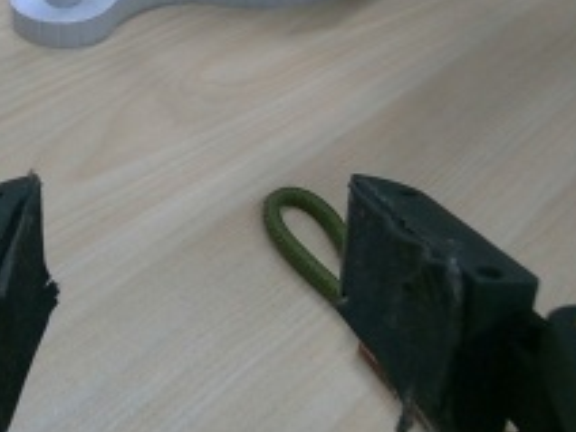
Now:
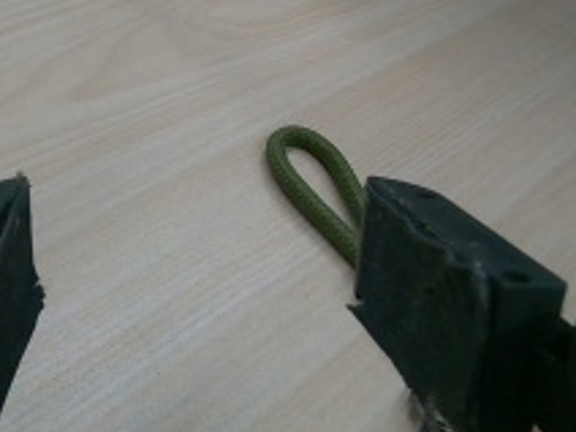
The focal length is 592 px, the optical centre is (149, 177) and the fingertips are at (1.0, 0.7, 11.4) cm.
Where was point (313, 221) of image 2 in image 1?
[313, 282]
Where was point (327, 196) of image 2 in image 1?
[324, 256]
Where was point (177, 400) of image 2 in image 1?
out of view
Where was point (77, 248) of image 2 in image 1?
[89, 330]
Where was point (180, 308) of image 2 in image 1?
[191, 381]
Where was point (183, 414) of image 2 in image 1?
out of view
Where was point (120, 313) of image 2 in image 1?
[134, 392]
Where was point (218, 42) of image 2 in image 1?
[211, 105]
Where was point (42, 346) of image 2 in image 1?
[62, 431]
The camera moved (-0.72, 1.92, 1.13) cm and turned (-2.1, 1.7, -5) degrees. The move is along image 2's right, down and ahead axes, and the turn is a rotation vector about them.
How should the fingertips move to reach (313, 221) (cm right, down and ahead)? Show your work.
In image 1: (313, 282)
Lens distortion: small
With the camera's turn undone = (313, 282) rotated by (2.1, -1.7, 5) degrees = (285, 272)
Parallax in y = 272 − 221 = 51 px
Pixels from centre = 272 − 177 = 95 px
Depth = (focal length × move down − pixels from centre × move ahead) ÷ parallax = (592 × 1.92 − 95 × 1.13) ÷ 51 = (1136.64 − 107.35) ÷ 51 = 1029.29 ÷ 51 = 20.2 cm
Right of the camera = (x − centre x) × depth ÷ focal length = (313 − 149) × 20.2 ÷ 592 = 5.6 cm
Down from the camera = (y − centre y) × depth ÷ focal length = (221 − 177) × 20.2 ÷ 592 = 1.5 cm
Offset = (right, down, depth) − fingertips = (5.6, 1.5, 20.2) − (1.0, 0.7, 11.4) = (4.6, 0.8, 8.8) cm
Is that point where the fingertips would close? no
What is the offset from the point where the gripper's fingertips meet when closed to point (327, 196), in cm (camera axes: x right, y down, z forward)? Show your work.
In image 1: (324, 256)
Lens distortion: small
With the camera's turn undone = (324, 256) rotated by (2.1, -1.7, 5) degrees = (298, 247)
Parallax in y = 247 − 196 = 51 px
Pixels from centre = 247 − 177 = 70 px
Depth = (focal length × move down − pixels from centre × move ahead) ÷ parallax = (592 × 1.92 − 70 × 1.13) ÷ 51 = (1136.64 − 79.1) ÷ 51 = 1057.54 ÷ 51 = 20.7 cm
Right of the camera = (x − centre x) × depth ÷ focal length = (327 − 149) × 20.7 ÷ 592 = 6.2 cm
Down from the camera = (y − centre y) × depth ÷ focal length = (196 − 177) × 20.7 ÷ 592 = 0.7 cm
Offset = (right, down, depth) − fingertips = (6.2, 0.7, 20.7) − (1.0, 0.7, 11.4) = (5.2, 0.0, 9.3) cm
Is that point where the fingertips would close? no
